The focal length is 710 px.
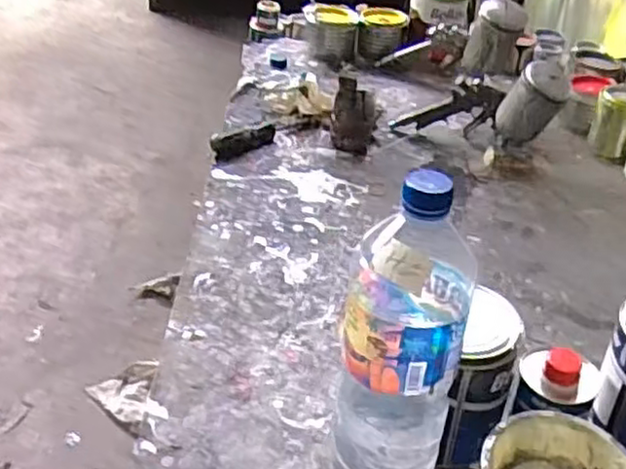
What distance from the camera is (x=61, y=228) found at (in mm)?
2463

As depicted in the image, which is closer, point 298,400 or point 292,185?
point 298,400

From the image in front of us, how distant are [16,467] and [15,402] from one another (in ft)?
0.597

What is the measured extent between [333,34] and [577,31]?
88.0 cm

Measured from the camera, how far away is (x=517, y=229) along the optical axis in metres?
0.982

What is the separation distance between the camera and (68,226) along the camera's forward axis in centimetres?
246.7

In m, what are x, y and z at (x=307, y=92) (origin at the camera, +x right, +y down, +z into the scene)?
(-0.009, -0.230, 1.166)

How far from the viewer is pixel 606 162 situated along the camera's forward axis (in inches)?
44.66

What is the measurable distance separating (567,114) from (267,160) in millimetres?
539

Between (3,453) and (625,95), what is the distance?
157.7 cm

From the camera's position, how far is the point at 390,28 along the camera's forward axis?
136.9 cm

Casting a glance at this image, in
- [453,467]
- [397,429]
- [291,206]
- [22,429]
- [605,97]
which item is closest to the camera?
[397,429]

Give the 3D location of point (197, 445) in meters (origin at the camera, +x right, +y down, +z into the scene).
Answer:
(-0.104, 0.191, 0.659)

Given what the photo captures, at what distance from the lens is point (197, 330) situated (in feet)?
2.535

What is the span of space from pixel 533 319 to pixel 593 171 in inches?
16.07

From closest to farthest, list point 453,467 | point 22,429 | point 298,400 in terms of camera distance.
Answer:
point 453,467, point 298,400, point 22,429

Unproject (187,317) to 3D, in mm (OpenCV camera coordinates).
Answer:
(-135, 90, 786)

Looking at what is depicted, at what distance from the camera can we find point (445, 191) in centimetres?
43.2

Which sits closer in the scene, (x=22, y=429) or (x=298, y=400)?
(x=298, y=400)

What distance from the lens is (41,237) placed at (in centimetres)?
240.6

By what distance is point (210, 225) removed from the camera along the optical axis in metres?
0.920

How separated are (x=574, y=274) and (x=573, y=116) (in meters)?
0.426

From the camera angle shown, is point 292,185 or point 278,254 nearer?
point 278,254
